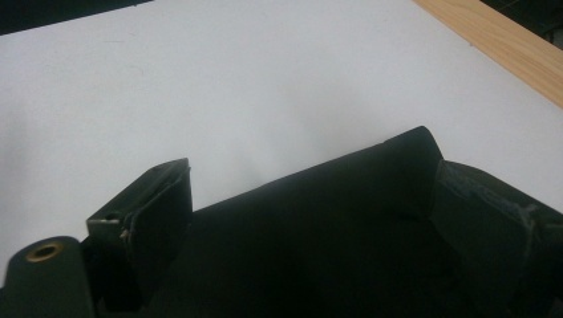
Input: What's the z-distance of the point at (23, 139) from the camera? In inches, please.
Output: I'd estimate 7.6 in.
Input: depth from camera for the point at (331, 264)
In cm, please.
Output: The camera is 14.3 cm from the point at (331, 264).
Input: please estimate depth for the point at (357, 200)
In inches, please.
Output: Depth: 6.3 in.
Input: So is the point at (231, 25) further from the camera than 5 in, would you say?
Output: Yes
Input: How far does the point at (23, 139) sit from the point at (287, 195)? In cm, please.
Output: About 18.3 cm, straight-line.
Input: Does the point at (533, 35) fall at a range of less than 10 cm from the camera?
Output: No
